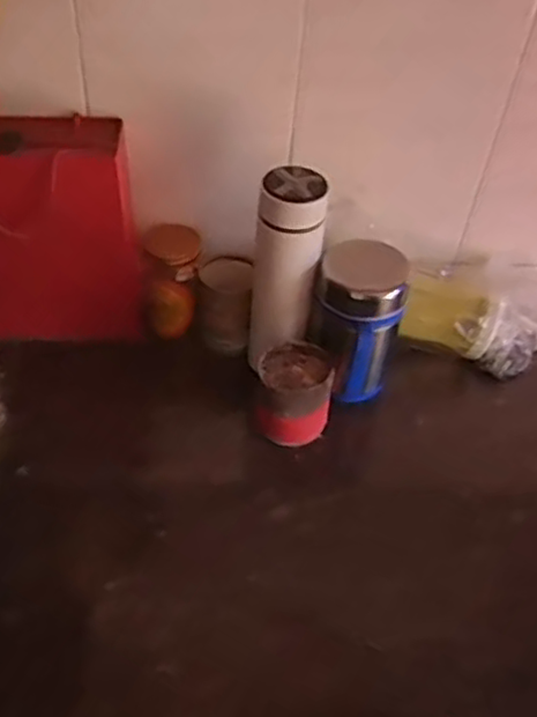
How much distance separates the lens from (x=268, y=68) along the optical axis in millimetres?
719

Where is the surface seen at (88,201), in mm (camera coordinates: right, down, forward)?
(-168, -144, 690)

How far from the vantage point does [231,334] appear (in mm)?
836

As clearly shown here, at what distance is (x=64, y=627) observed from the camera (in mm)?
596

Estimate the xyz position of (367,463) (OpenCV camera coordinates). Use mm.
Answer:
(102, 108, 759)

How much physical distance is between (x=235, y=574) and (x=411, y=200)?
0.439 metres

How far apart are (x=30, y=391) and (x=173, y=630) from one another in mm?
319

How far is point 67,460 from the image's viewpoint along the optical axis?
2.418ft

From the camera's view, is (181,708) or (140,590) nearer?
(181,708)

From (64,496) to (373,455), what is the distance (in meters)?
0.319

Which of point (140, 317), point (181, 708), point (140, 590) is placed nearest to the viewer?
point (181, 708)

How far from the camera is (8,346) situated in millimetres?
812

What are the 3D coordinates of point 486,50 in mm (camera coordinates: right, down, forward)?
(200, -283, 736)

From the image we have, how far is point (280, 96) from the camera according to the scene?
0.741 m

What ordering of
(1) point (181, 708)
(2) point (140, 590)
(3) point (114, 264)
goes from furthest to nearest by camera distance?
(3) point (114, 264) → (2) point (140, 590) → (1) point (181, 708)

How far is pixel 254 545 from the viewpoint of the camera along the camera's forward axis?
26.67 inches

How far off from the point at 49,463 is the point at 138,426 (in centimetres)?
10.7

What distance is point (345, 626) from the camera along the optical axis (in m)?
0.628

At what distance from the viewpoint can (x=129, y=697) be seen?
0.572m

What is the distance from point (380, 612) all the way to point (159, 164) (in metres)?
0.509

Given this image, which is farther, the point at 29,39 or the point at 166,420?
the point at 166,420

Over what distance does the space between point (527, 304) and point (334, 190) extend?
28.7cm

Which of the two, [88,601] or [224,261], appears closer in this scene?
[88,601]
